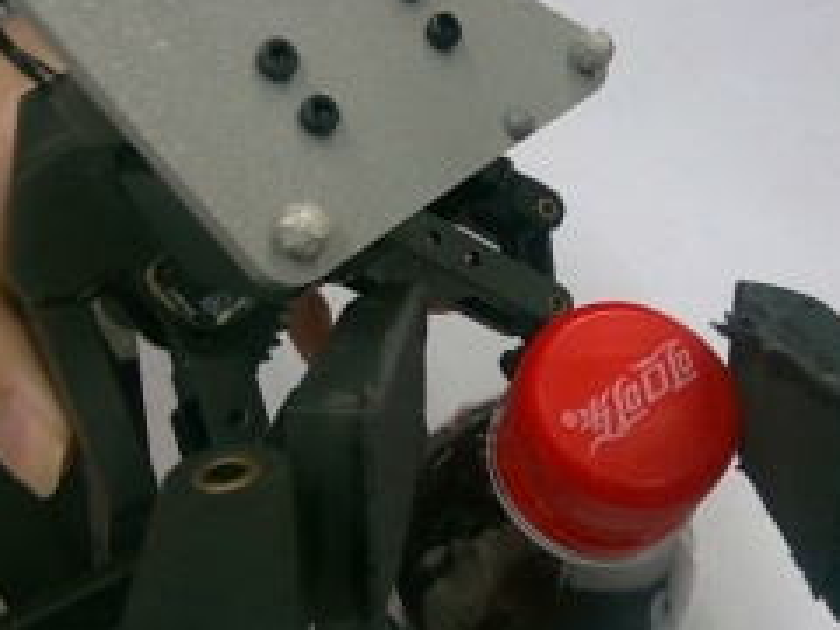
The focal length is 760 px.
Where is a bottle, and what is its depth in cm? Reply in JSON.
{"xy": [575, 467], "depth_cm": 10.0}
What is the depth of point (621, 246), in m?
0.366
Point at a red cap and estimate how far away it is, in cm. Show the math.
Location: (617, 435)
Edges: (559, 544), (670, 322)
Size in the image = √((670 - 559)² + (544 - 322)²) = 248 px
Actual size ≈ 3.6 cm
Depth = focal length × actual size / size in the image = 760 × 3.6 / 248 = 11.0 cm
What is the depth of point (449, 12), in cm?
9.5
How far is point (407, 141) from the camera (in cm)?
9.2
